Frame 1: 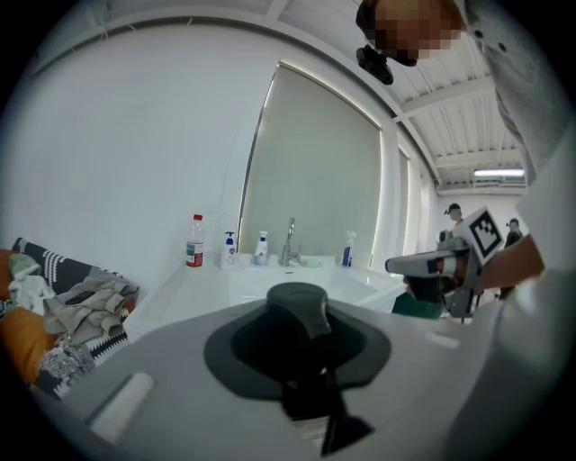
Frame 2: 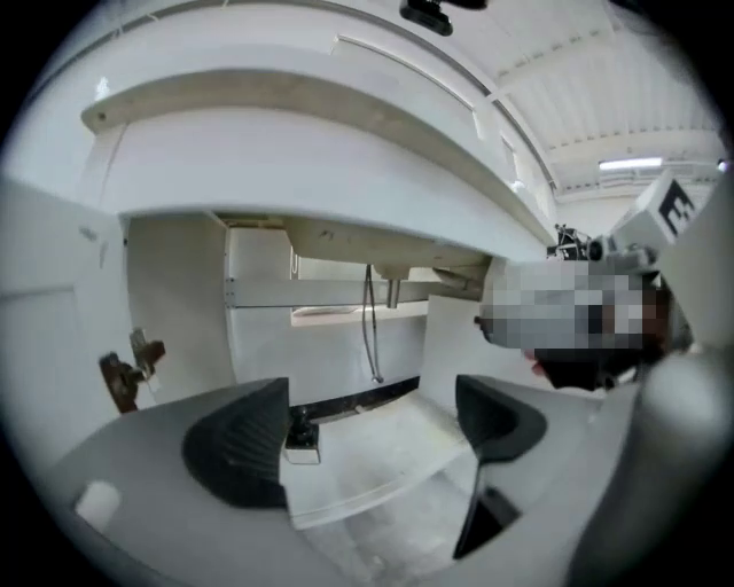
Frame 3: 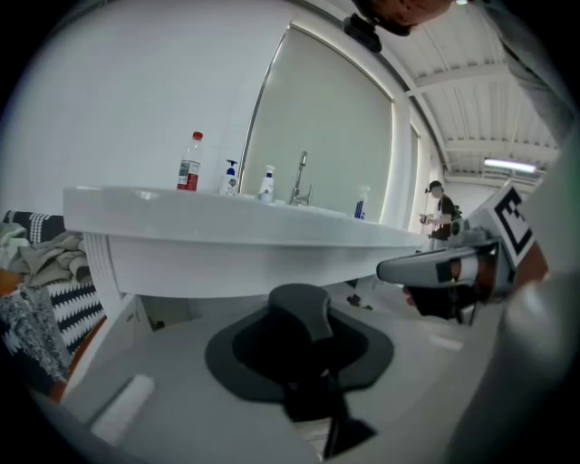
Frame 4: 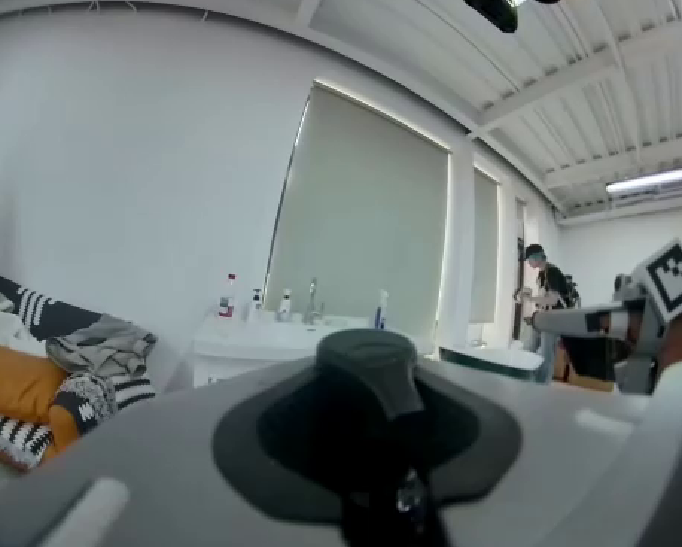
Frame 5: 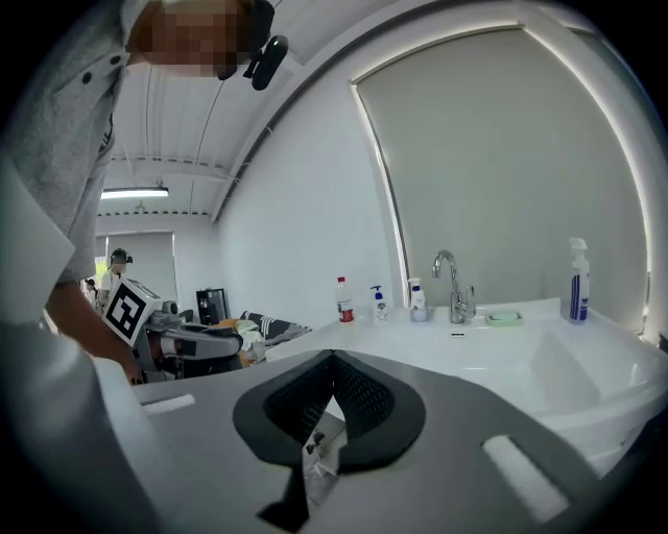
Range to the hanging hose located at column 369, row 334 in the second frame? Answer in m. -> about 0.652m
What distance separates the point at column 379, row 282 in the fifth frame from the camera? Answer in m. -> about 0.727m
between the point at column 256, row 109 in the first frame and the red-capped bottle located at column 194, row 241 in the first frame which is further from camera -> the point at column 256, row 109 in the first frame
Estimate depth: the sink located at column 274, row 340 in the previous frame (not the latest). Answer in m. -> about 0.831m
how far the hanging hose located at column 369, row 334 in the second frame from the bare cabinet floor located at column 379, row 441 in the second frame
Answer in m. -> about 0.370m
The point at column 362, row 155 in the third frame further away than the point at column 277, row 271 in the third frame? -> yes
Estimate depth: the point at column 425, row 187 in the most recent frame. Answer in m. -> about 0.689m
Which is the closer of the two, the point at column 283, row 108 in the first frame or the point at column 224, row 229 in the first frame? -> the point at column 224, row 229 in the first frame
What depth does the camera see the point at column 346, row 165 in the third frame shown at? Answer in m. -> about 1.021m
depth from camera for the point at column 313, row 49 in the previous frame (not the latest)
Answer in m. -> about 1.233m
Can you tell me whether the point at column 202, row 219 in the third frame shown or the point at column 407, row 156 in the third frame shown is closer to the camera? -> the point at column 202, row 219 in the third frame shown
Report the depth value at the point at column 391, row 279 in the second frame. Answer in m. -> about 0.442m
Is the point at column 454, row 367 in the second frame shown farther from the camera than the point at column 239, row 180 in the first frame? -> no
